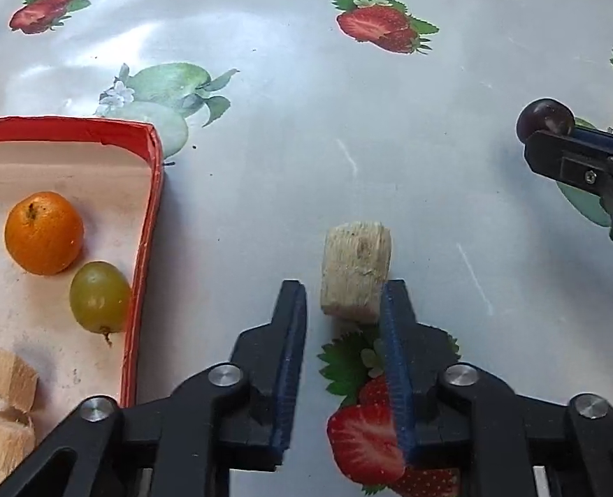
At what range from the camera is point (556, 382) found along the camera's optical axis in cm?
16.5

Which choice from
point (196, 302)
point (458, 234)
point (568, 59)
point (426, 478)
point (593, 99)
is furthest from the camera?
point (568, 59)

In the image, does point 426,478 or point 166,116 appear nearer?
point 426,478

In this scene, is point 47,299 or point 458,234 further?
point 458,234

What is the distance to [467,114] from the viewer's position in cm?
23.6

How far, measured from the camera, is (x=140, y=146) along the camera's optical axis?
0.18 m

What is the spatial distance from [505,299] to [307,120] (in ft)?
0.45

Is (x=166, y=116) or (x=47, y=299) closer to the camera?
(x=47, y=299)

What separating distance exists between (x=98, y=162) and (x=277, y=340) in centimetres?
14.6

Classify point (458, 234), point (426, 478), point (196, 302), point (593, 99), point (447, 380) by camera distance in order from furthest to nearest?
point (593, 99) → point (458, 234) → point (196, 302) → point (426, 478) → point (447, 380)

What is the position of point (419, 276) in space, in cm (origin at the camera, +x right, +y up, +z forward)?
(4.9, -1.3, 18.5)

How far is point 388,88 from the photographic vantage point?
0.783ft

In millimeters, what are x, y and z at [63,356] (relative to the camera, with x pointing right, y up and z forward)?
(-98, -47, 151)

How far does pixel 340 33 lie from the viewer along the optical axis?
0.859 ft

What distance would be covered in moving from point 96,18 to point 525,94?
1.025 ft

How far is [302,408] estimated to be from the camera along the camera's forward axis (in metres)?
0.15

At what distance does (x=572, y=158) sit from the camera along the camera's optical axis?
144 millimetres

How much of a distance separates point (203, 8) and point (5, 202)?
189 millimetres

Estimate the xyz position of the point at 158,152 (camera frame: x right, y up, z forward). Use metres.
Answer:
(-0.062, 0.038, 0.167)

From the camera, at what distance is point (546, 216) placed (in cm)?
20.6

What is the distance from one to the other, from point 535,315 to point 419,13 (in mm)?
239

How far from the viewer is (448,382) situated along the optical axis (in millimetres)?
78

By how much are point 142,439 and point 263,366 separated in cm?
2.9
